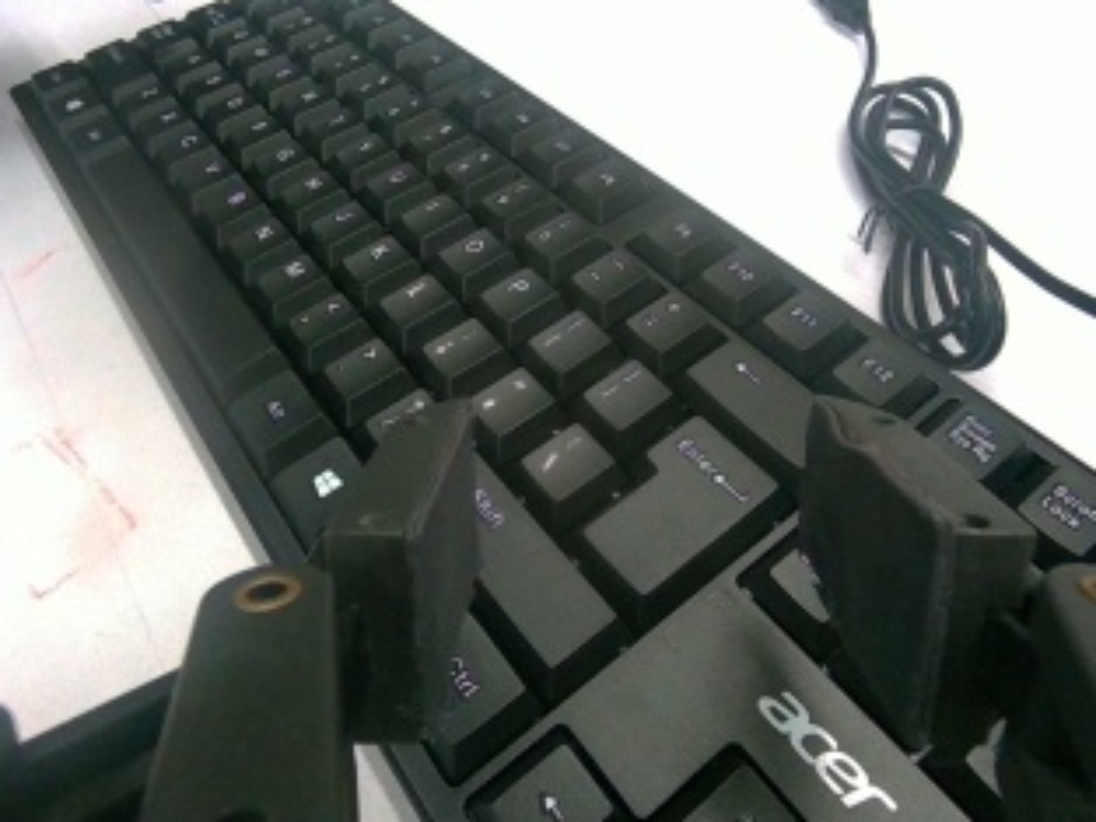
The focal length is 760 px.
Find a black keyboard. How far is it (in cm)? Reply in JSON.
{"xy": [386, 246], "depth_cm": 18.6}
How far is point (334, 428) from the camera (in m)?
0.156
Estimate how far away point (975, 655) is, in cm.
7.3
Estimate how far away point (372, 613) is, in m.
0.073
